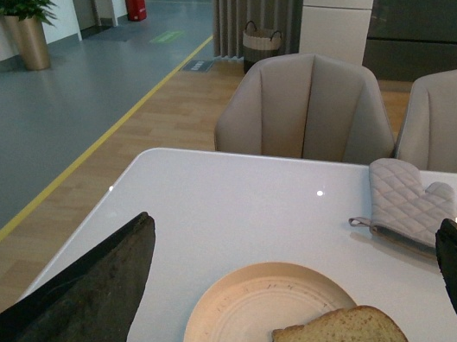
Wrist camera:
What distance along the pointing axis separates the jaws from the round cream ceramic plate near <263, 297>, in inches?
9.2 inches or so.

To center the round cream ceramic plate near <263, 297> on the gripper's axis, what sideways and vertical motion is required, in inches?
The gripper should go 0.2 inches to the left and 13.2 inches down.

